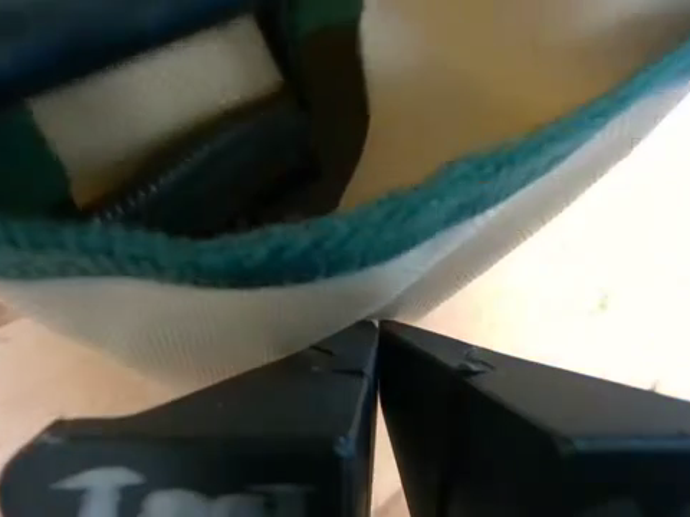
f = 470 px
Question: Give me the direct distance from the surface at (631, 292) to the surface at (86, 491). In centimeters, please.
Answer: 20.1 cm

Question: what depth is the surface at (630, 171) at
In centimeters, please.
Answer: 22.5 cm

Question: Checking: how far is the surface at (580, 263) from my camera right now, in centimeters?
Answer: 18.4 cm

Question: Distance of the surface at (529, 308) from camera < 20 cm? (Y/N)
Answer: Y

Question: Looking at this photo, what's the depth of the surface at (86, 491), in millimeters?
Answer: 36 mm

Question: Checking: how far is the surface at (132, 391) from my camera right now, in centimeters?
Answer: 11.0 cm

